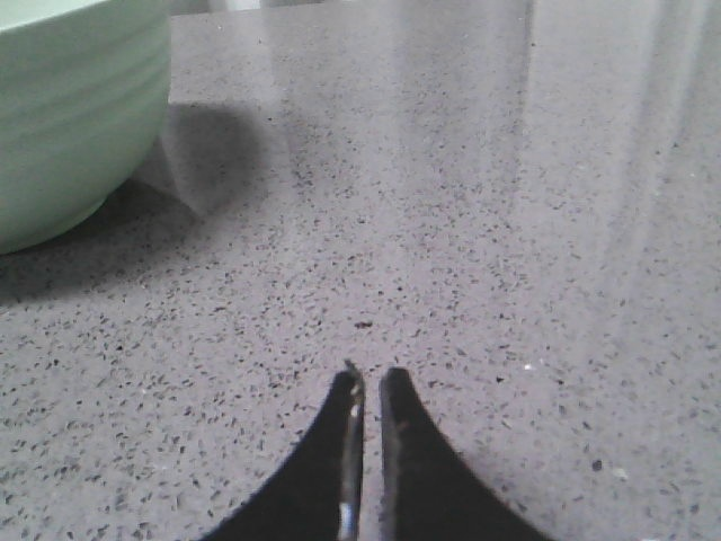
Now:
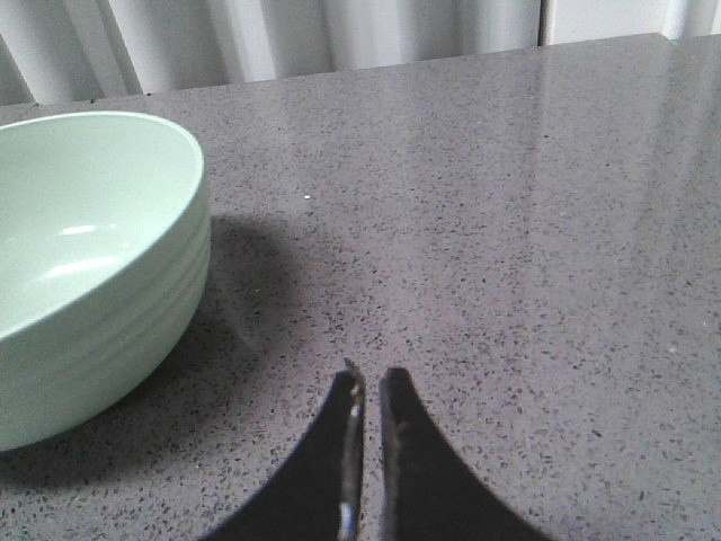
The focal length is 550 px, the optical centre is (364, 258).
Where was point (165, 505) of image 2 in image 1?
[103, 317]
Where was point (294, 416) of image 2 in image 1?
[253, 249]
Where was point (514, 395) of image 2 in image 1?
[489, 230]
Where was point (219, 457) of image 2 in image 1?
[168, 279]
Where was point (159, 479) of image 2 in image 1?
[100, 297]
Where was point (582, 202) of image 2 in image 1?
[569, 90]
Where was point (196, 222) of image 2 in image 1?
[151, 18]
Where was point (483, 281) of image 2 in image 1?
[463, 147]
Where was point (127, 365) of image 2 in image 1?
[68, 162]
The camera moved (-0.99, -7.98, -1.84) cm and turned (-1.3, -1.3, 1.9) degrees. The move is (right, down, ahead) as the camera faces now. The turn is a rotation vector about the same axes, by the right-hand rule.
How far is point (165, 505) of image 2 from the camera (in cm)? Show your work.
Same point in image 1: (103, 317)
Lens distortion: small
Corrected for the turn = (103, 317) rotated by (1.3, 1.3, -1.9) degrees = (121, 312)
Parallax in y = 312 − 505 = -193 px
Pixels from centre = 312 − 258 = 54 px
Depth = (focal length × move down − pixels from centre × move ahead) ÷ parallax = (550 × (-7.98) − 54 × (-1.84)) ÷ (-193) = (-4389 − (-99.36)) ÷ (-193) = -4289.64 ÷ (-193) = 22.2 cm
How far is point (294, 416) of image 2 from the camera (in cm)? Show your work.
Same point in image 1: (253, 249)
Lens distortion: small
Corrected for the turn = (253, 249) rotated by (1.3, 1.3, -1.9) degrees = (265, 240)
Parallax in y = 240 − 416 = -176 px
Pixels from centre = 240 − 258 = -18 px
Depth = (focal length × move down − pixels from centre × move ahead) ÷ parallax = (550 × (-7.98) − (-18) × (-1.84)) ÷ (-176) = (-4389 − 33.12) ÷ (-176) = -4422.12 ÷ (-176) = 25.1 cm
